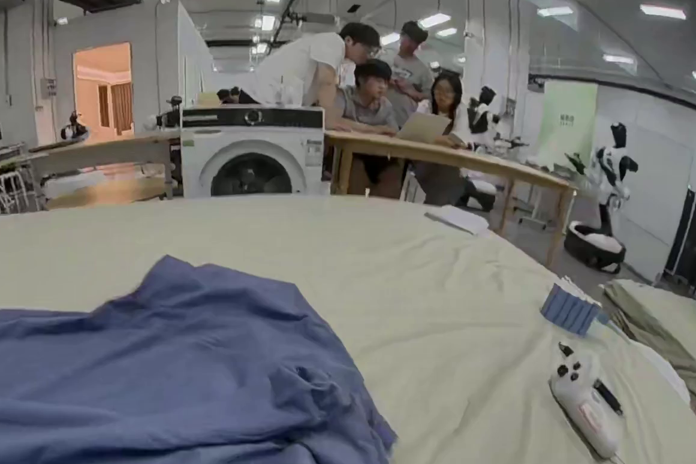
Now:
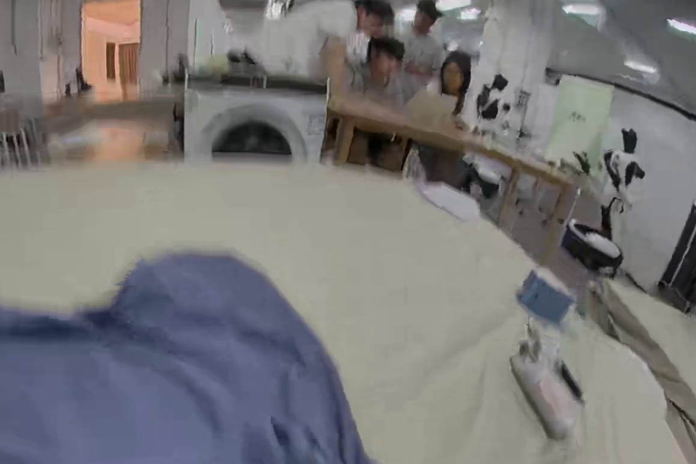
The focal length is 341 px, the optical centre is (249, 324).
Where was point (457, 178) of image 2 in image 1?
[456, 195]
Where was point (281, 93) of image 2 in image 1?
[276, 126]
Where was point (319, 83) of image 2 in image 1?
[314, 113]
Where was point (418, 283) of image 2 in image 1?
[444, 310]
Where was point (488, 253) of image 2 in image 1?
[505, 269]
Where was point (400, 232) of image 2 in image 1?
[416, 257]
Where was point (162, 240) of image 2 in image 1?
hidden
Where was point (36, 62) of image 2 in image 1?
[31, 111]
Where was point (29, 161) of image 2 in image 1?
[28, 206]
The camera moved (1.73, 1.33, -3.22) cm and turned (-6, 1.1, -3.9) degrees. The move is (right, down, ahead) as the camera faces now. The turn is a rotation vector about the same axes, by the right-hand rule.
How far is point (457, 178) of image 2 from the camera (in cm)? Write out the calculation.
In image 1: (456, 195)
Lens distortion: too large to triangulate
Estimated depth: about 187.1 cm
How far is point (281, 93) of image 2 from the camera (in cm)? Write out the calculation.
In image 1: (276, 126)
Lens distortion: too large to triangulate
Estimated depth: about 115.8 cm
